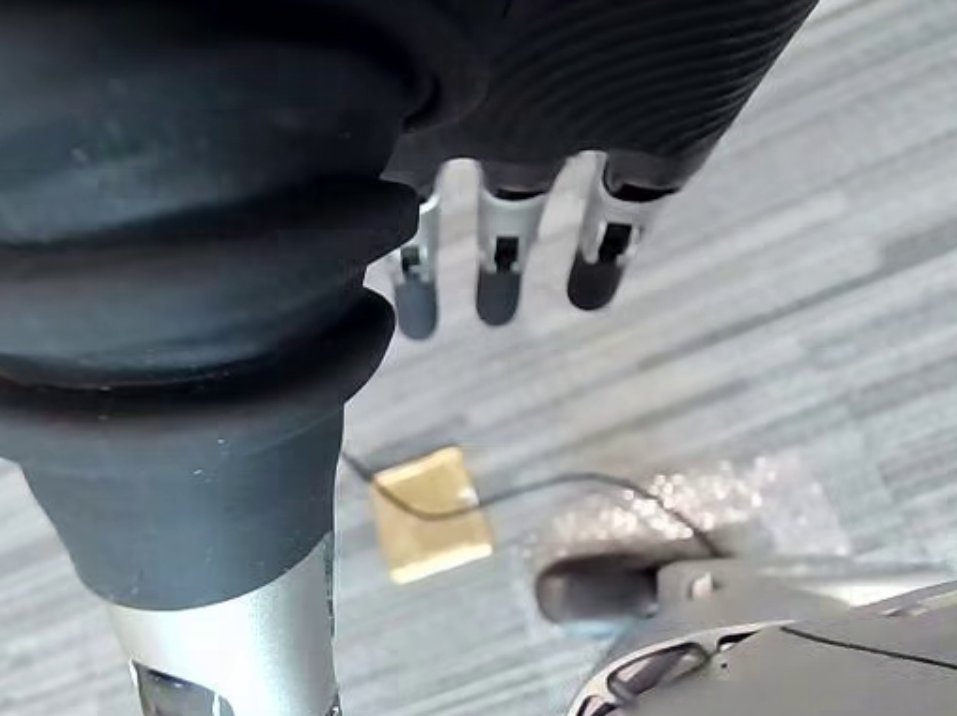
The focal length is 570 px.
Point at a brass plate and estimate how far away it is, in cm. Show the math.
Location: (418, 549)
Edge pixels: (408, 463), (446, 570)
Size in the image = sqrt((446 - 408)^2 + (570 - 463)^2) = 114 px
Real size ≈ 12.0 cm
Distance from the camera = focal length * real size / size in the image = 570 * 12.0 / 114 = 60.0 cm
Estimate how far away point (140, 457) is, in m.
0.053
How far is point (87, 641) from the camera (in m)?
0.657
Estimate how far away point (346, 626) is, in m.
0.610
